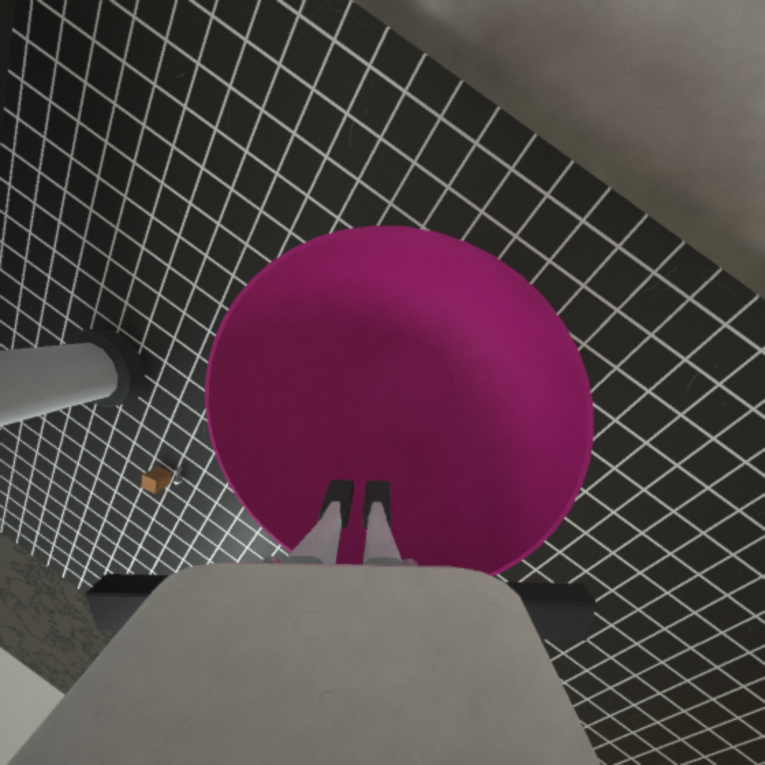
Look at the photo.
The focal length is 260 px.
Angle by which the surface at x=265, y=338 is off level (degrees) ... 70
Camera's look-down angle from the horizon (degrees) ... 72
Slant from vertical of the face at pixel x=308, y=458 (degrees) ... 34
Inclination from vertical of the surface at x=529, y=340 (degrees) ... 19
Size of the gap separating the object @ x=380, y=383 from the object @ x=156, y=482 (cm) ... 21
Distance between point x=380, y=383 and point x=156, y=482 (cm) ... 31
